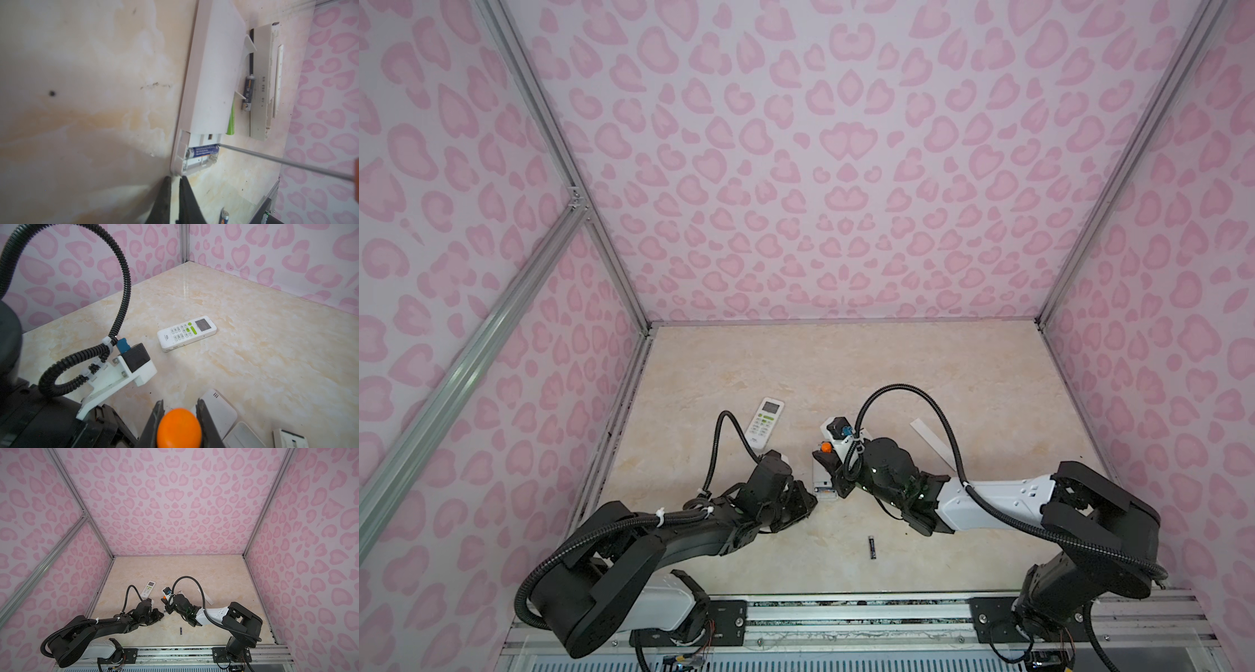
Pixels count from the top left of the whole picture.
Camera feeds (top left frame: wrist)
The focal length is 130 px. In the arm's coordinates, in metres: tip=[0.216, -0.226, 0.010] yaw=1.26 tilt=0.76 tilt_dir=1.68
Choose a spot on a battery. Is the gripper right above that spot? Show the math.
Battery: pixel (201, 151)
Spot straight below the gripper: (168, 180)
Error right in the image ≈ 0.023 m
Error up in the image ≈ 0.019 m
Image right, in the arm's axes = (cos(yaw), sin(yaw)) = (cos(1.26), sin(1.26)) = (0.306, 0.952)
Image up, in the arm's axes = (-sin(yaw), cos(yaw)) = (-0.952, 0.306)
Move = error right × image right + error up × image up = 0.023 × (0.306, 0.952) + 0.019 × (-0.952, 0.306) = (-0.011, 0.028) m
Target = tip + move = (0.216, -0.226) + (-0.011, 0.028) = (0.205, -0.198) m
Distance to move = √((-0.011)² + 0.028²) = 0.030 m
Lined up (within 0.02 m)? 0.030 ≥ 0.02, so no
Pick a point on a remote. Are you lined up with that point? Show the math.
Remote: pixel (209, 77)
Spot straight below the gripper: (168, 180)
Error right in the image ≈ 0.023 m
Error up in the image ≈ 0.073 m
Image right, in the arm's axes = (cos(yaw), sin(yaw)) = (cos(1.26), sin(1.26)) = (0.306, 0.952)
Image up, in the arm's axes = (-sin(yaw), cos(yaw)) = (-0.952, 0.306)
Move = error right × image right + error up × image up = 0.023 × (0.306, 0.952) + 0.073 × (-0.952, 0.306) = (-0.062, 0.044) m
Target = tip + move = (0.216, -0.226) + (-0.062, 0.044) = (0.154, -0.182) m
Distance to move = √((-0.062)² + 0.044²) = 0.076 m
Lined up (within 0.02 m)? 0.076 ≥ 0.02, so no
